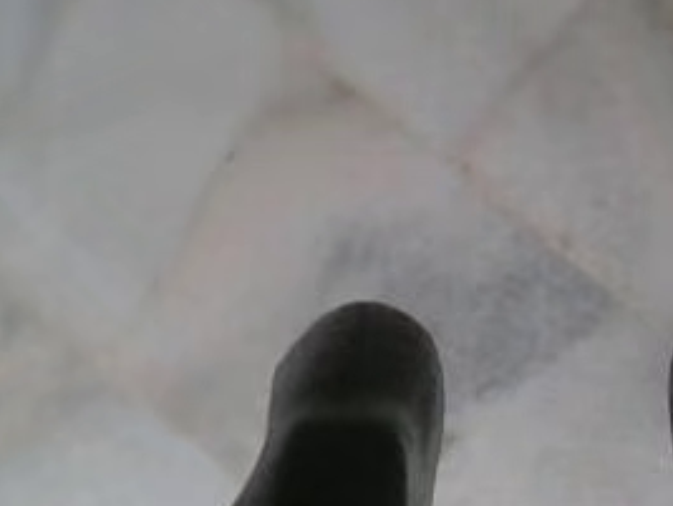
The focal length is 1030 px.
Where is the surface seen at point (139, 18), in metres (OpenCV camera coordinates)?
(-0.117, -0.142, 0.663)

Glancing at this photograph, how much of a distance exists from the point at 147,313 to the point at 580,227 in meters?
0.275

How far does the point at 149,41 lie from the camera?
0.662 meters

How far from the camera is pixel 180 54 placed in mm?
658

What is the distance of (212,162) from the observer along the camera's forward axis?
656 mm

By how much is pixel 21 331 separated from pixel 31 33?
18.6 cm

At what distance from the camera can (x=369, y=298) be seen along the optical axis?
2.081 ft

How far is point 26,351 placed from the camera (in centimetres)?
69.5

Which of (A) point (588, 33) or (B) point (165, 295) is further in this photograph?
(B) point (165, 295)

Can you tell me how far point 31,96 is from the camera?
68.5 cm

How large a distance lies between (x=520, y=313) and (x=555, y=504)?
0.118 m

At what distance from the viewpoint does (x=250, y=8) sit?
0.645 metres

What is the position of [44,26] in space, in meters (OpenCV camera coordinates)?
(-0.177, -0.139, 0.680)

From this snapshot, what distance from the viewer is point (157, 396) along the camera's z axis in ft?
2.208

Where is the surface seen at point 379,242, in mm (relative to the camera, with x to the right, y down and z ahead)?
(27, -6, 632)

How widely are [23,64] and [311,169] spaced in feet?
0.638

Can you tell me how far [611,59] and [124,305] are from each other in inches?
13.18

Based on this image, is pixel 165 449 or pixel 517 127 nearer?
pixel 517 127

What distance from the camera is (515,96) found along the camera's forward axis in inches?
23.89

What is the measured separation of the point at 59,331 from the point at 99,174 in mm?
103
